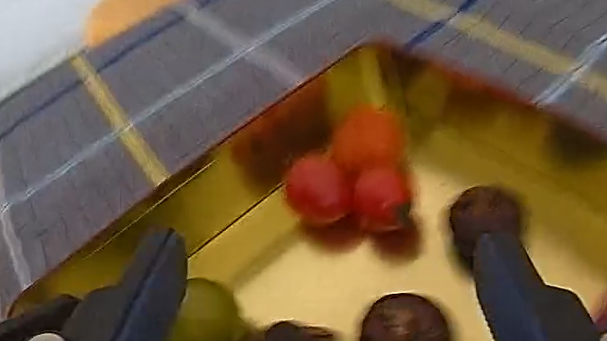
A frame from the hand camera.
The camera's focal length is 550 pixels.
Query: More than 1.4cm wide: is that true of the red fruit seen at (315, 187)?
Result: Yes
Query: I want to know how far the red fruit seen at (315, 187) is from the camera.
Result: 25.0cm
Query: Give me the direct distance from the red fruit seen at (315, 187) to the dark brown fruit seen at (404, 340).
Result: 8.8cm
